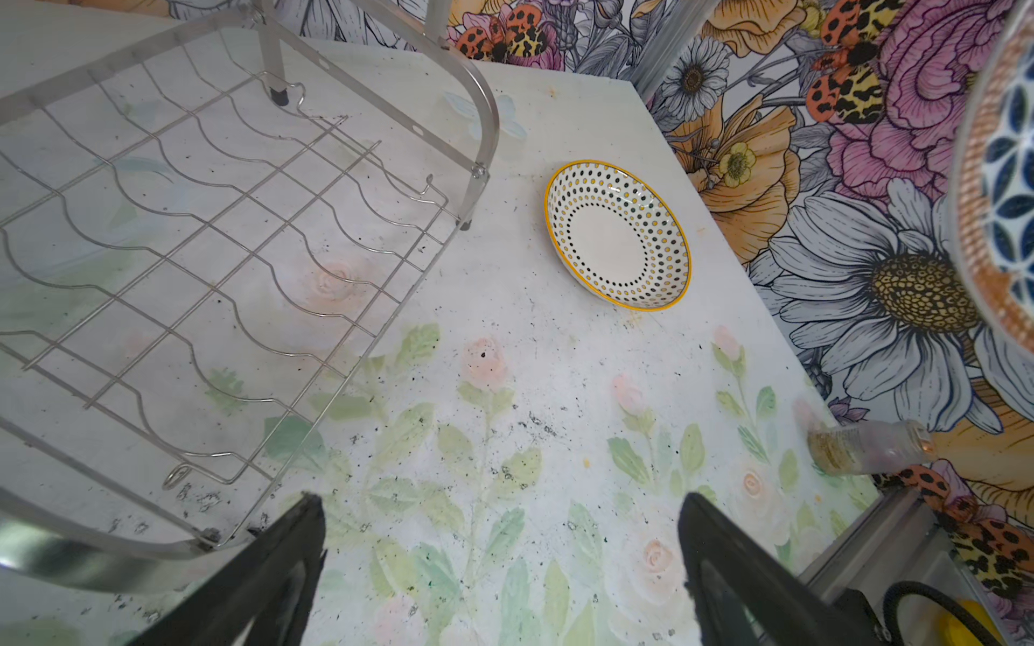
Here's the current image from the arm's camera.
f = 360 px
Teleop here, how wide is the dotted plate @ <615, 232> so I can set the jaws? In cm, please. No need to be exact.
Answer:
20 centimetres.
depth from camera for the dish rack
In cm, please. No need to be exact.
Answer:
29 centimetres.
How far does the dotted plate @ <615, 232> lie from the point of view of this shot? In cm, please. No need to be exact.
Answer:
47 centimetres.
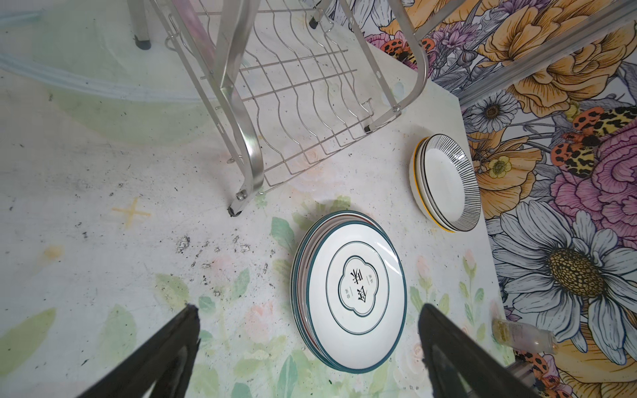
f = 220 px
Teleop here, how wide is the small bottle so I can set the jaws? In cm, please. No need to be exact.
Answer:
5 centimetres.
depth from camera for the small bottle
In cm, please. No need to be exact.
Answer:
49 centimetres.
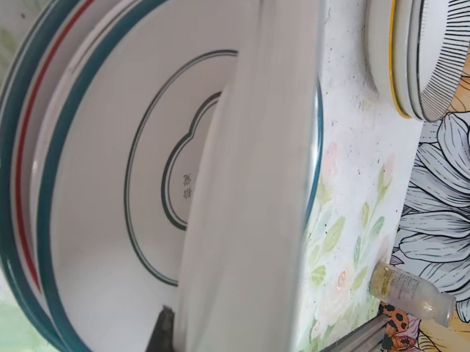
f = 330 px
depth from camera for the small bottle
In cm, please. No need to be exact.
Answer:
46 centimetres.
